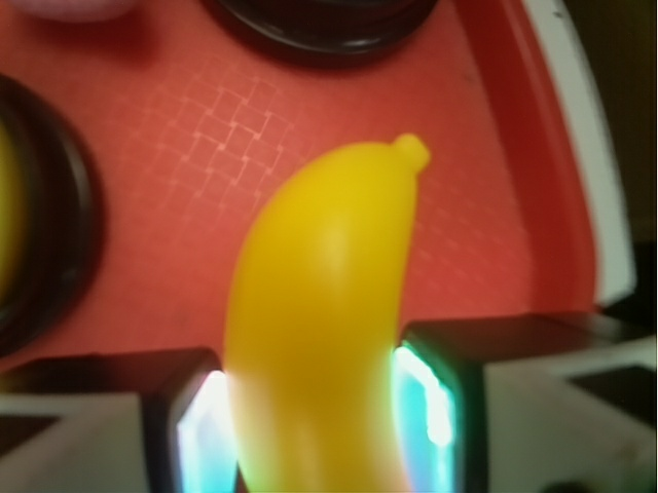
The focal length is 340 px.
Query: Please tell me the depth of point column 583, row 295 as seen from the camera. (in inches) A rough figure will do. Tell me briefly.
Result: Point column 583, row 295 lies at roughly 5 in from the camera.
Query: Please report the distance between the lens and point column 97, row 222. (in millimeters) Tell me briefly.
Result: Point column 97, row 222 is at a depth of 100 mm.
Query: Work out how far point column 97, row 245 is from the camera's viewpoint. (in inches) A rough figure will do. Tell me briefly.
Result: Along the camera's viewing axis, point column 97, row 245 is 4 in out.
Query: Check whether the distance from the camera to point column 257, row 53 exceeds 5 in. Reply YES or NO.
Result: NO
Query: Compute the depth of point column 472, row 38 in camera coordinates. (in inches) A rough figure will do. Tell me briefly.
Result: Seen from the camera, point column 472, row 38 lies at a depth of 5 in.
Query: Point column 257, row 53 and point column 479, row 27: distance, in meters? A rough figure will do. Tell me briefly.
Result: The distance separating point column 257, row 53 and point column 479, row 27 is roughly 0.08 m.
